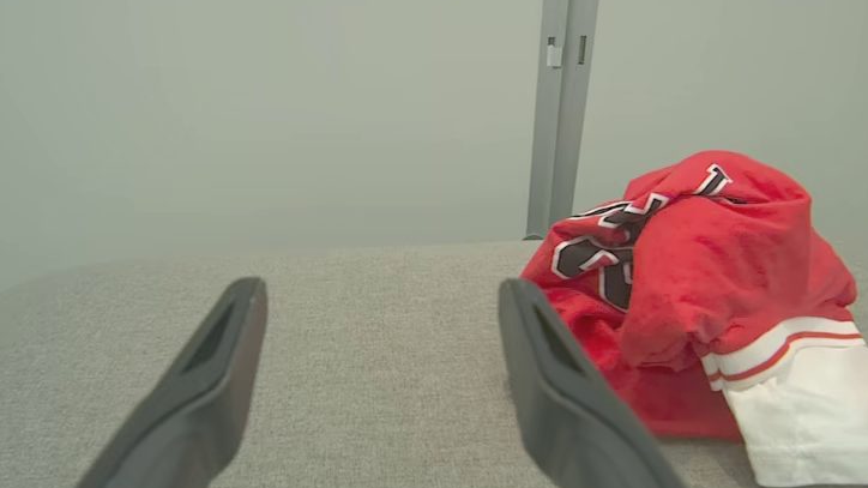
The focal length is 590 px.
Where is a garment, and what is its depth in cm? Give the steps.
Position in the image: (699, 271)
Opposite edges: (629, 183), (827, 485)
Apparent size = √((827 − 629)² + (485 − 183)²) = 361 px
Real size ≈ 15.5 cm
Distance from the camera = focal length × real size / apparent size = 590 × 15.5 / 361 = 25.3 cm
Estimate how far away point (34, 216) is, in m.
0.832
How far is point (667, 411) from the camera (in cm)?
27.2
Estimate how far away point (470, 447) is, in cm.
28.4
